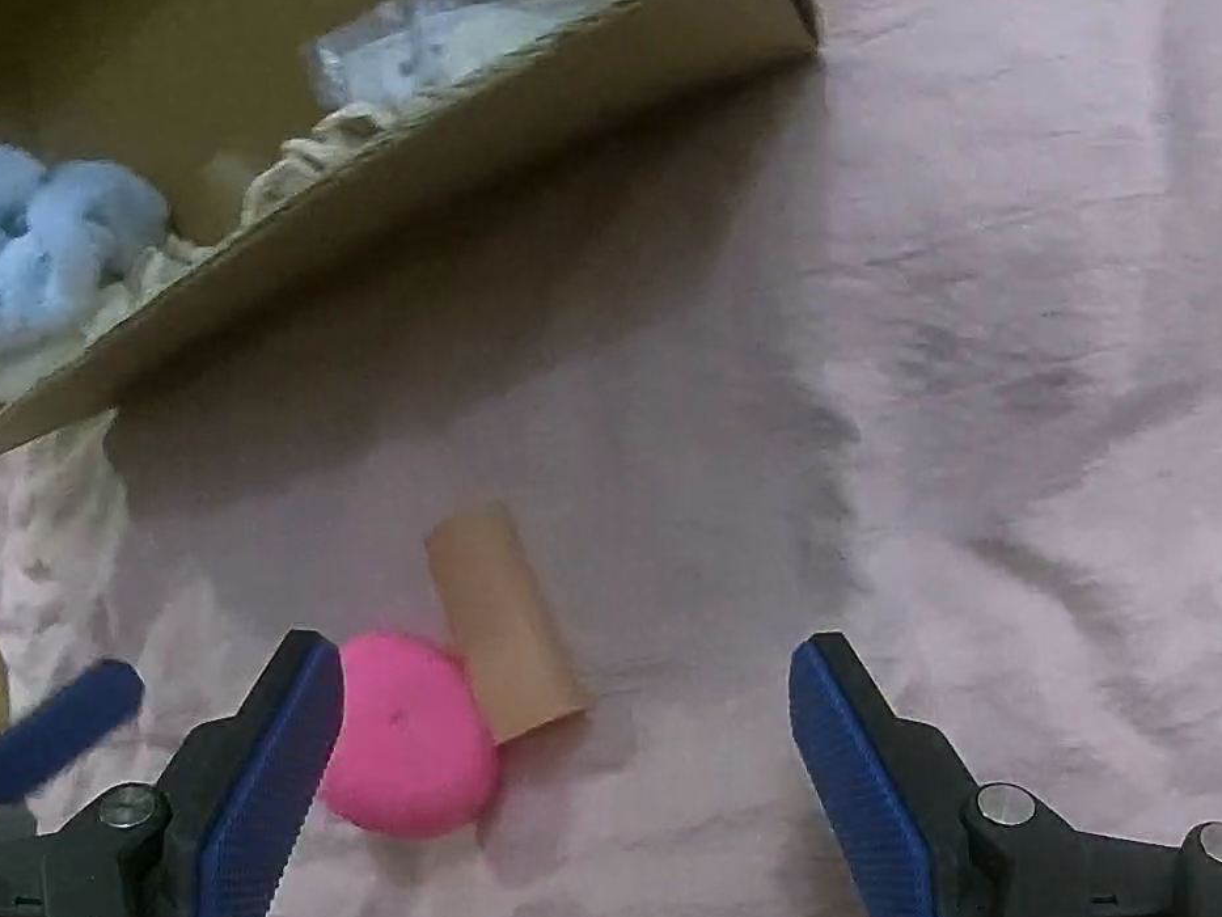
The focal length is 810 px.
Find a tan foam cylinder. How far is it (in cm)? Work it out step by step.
Pixel: (506, 626)
Edge pixels: (452, 643), (546, 603)
Size in pixels = √((546 − 452)² + (643 − 603)²) = 102 px
True size ≈ 2.2 cm
Depth = focal length × true size ÷ size in pixels = 810 × 2.2 ÷ 102 = 17.5 cm
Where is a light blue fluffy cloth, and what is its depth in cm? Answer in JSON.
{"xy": [34, 246], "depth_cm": 20.7}
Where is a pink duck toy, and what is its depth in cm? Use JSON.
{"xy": [400, 751], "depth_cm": 15.8}
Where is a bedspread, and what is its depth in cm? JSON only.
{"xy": [1166, 186], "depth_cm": 10.6}
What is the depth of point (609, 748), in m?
0.157
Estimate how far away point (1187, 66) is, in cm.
10.4
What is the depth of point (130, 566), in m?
0.251
